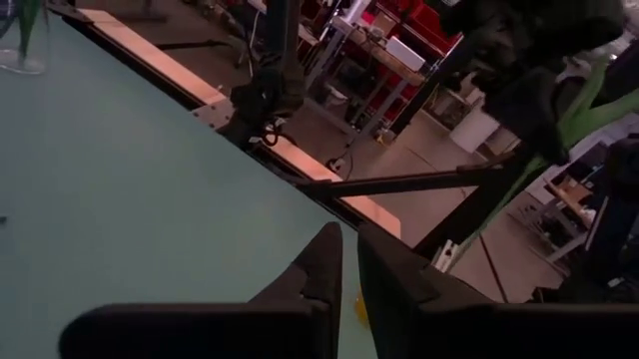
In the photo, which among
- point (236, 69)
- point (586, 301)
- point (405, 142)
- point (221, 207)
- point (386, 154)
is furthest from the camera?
point (405, 142)

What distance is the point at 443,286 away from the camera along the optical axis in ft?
0.21

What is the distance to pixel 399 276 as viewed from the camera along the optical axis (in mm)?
68

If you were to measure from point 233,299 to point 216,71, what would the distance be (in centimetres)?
290.2

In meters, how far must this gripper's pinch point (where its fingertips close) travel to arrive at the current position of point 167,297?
0.26

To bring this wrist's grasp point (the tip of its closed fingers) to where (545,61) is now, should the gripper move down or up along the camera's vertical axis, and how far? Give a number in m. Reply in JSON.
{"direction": "up", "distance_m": 0.133}

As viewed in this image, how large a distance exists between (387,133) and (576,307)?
14.193 feet

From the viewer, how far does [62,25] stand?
51.1 centimetres

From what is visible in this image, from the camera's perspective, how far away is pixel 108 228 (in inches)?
12.30

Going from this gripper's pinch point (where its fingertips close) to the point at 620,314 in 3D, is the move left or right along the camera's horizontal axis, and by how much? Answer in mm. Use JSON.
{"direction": "right", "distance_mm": 22}

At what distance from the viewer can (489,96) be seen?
301 millimetres

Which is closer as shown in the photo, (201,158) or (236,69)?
(201,158)

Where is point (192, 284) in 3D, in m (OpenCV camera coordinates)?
(-0.129, 0.102, 0.320)

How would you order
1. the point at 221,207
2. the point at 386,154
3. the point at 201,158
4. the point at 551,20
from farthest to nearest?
the point at 386,154 → the point at 201,158 → the point at 221,207 → the point at 551,20

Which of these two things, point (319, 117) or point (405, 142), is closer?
point (319, 117)

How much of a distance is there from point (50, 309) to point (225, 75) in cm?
295.2

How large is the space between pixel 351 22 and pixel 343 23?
6.8cm

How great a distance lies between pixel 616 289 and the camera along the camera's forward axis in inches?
19.87

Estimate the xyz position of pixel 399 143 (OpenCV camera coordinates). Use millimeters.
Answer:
(1071, -541, 4430)

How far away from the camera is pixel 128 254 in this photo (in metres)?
0.30

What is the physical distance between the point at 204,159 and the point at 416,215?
2.77 meters

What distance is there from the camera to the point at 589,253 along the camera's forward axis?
0.51 m

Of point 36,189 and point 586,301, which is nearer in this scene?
point 36,189

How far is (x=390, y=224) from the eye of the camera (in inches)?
25.53

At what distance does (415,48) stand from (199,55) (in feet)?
6.22

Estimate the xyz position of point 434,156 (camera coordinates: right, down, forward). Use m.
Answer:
(1.659, -0.389, 4.735)

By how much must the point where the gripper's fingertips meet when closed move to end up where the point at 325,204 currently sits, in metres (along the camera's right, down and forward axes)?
(-0.003, 0.018, 0.431)
